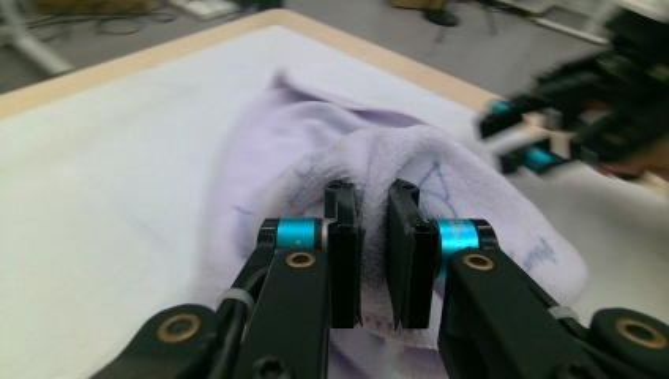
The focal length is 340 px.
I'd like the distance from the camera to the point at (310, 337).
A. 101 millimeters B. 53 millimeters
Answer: B. 53 millimeters
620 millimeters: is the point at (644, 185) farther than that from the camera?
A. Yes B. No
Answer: B. No
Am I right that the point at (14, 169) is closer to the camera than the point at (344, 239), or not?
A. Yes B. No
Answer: B. No
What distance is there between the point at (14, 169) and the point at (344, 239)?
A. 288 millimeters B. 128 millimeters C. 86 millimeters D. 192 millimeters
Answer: A. 288 millimeters
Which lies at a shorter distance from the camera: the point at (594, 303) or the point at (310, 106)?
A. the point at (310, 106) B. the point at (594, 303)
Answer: B. the point at (594, 303)
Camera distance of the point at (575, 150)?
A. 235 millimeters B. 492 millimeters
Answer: A. 235 millimeters
